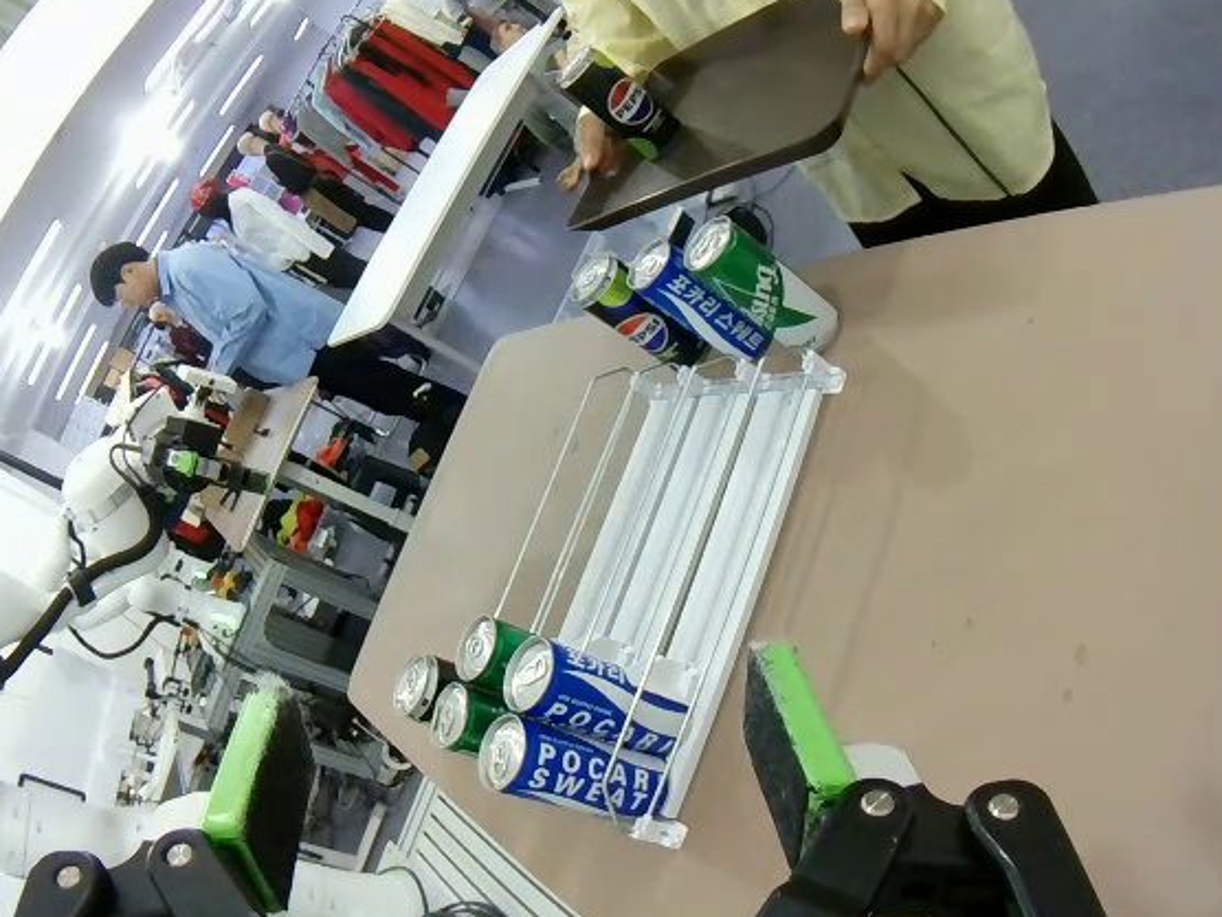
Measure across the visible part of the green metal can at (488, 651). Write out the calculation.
Actual span ≈ 4.8 cm
Endpoints: (473, 682), (503, 623)
Apparent span = √((503 − 473)² + (682 − 623)²) = 66 px
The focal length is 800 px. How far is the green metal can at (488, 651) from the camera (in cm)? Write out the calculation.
Distance = focal length × actual span / apparent span = 800 × 4.8 / 66 = 58.2 cm
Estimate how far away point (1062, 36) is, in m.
1.656
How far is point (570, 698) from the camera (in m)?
0.501
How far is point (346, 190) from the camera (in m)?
4.037
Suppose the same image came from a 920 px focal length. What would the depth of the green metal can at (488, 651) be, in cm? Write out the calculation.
Distance = focal length × actual span / apparent span = 920 × 4.8 / 66 = 66.9 cm
